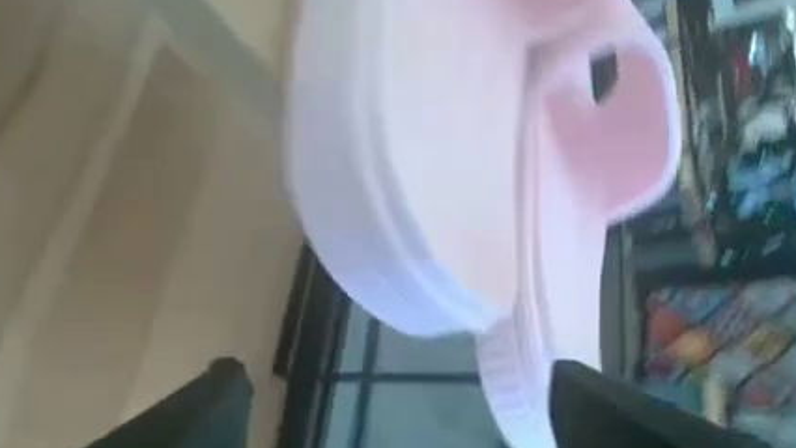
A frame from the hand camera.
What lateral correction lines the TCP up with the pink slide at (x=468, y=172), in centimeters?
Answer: Right: 2.5 cm.
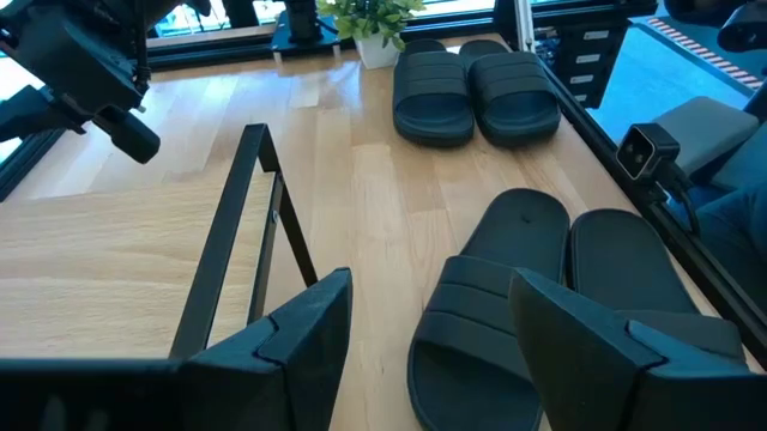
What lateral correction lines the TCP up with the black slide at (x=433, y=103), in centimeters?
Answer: Right: 4.4 cm.
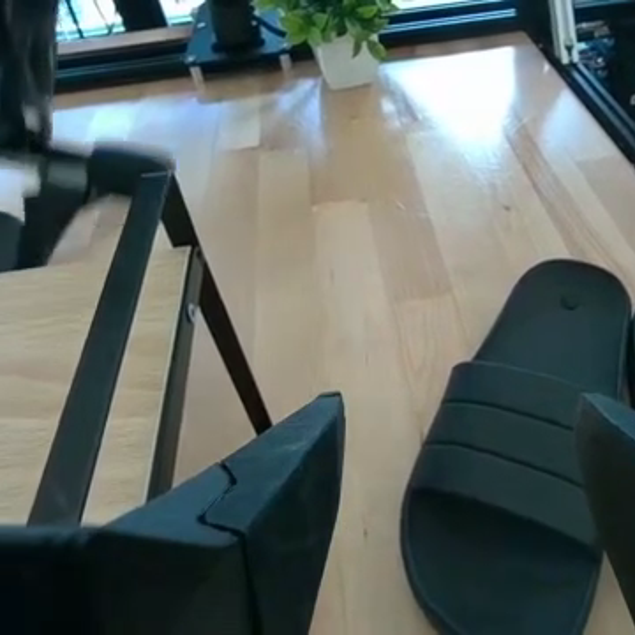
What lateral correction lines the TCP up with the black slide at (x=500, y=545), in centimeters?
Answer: Right: 3.7 cm.
